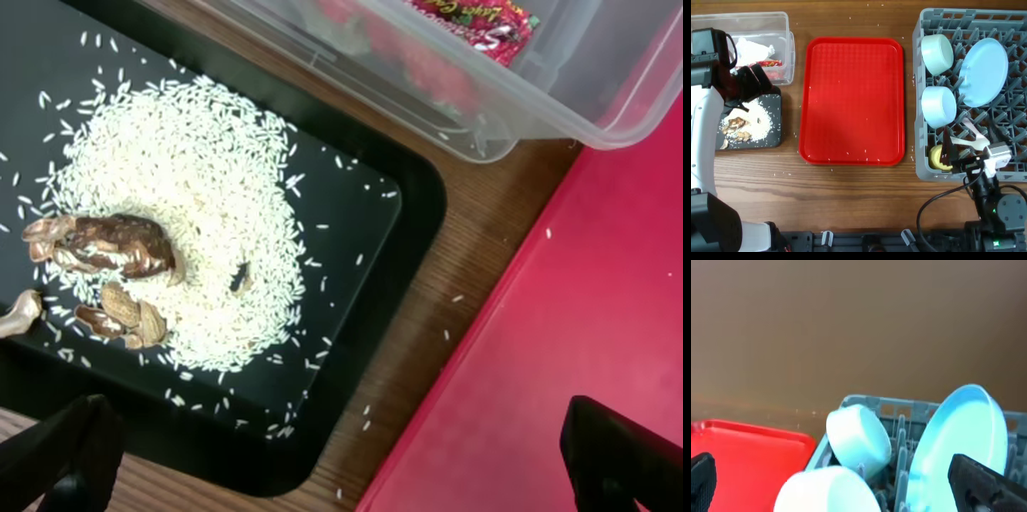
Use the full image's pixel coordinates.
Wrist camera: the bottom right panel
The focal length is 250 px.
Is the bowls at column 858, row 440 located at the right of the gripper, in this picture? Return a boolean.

true

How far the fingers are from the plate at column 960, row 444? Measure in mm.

271 mm

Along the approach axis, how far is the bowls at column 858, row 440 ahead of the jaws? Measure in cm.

19.8 cm

